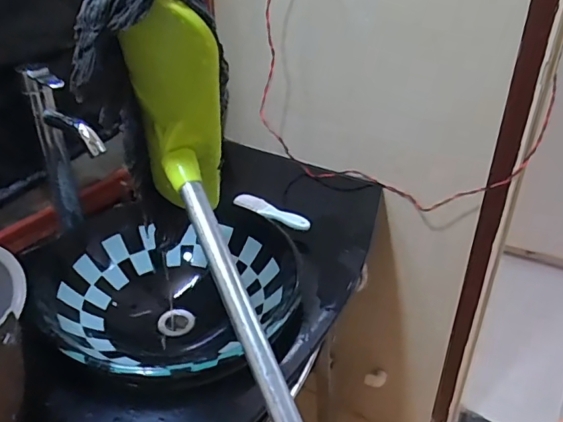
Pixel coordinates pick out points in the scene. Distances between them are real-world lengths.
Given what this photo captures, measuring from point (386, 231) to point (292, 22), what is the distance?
48.2 cm

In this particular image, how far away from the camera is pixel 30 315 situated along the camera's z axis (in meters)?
0.605

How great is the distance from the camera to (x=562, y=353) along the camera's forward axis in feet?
5.206

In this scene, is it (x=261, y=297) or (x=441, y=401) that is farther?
(x=441, y=401)

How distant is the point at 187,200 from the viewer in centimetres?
49.9

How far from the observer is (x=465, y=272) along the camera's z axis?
1.116 m

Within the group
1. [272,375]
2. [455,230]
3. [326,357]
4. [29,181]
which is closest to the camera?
[272,375]

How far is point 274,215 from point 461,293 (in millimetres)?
535

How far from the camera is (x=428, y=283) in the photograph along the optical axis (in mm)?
1155

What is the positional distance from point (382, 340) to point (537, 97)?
69.9cm

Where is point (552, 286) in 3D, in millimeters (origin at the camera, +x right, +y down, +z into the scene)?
(962, 269, 1766)

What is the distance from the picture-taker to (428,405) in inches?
51.32

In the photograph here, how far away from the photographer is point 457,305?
1.171 metres

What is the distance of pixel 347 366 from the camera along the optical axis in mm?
1298

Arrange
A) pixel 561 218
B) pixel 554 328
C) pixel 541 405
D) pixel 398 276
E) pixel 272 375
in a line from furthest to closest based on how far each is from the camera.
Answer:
pixel 561 218 > pixel 554 328 > pixel 541 405 > pixel 398 276 > pixel 272 375

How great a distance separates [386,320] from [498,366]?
1.767ft

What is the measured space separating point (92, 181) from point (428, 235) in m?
0.707

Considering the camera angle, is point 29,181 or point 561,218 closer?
point 29,181

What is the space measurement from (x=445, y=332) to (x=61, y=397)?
91.3 cm

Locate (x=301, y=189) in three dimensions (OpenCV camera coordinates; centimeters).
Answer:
(4.3, -4.6, 107.0)

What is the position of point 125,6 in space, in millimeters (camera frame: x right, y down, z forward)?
(-117, -153, 366)

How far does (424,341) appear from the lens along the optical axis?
1241 millimetres
